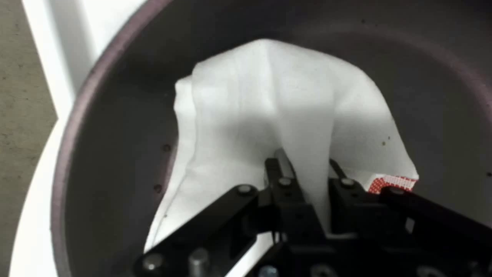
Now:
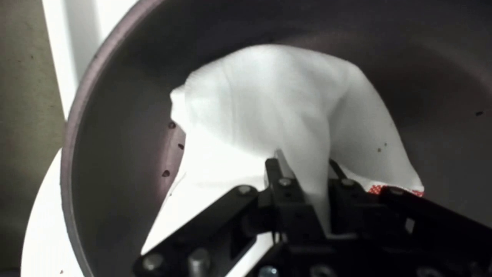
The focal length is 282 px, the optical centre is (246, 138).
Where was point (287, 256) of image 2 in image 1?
on the gripper
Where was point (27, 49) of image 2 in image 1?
out of view
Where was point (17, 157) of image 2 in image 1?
out of view
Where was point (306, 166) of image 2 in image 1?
moved
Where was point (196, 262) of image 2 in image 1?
on the gripper
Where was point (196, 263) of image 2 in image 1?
on the gripper
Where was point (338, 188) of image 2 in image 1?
on the gripper
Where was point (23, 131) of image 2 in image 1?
out of view
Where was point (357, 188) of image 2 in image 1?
on the gripper
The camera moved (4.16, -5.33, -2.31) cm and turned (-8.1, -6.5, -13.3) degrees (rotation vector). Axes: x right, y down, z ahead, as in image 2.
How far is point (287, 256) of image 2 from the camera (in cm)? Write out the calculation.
In image 1: it moves with the camera, so can't triangulate
Estimated depth: about 8.6 cm
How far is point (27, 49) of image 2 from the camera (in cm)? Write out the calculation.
In image 1: out of view, so can't triangulate
Estimated depth: about 102.6 cm
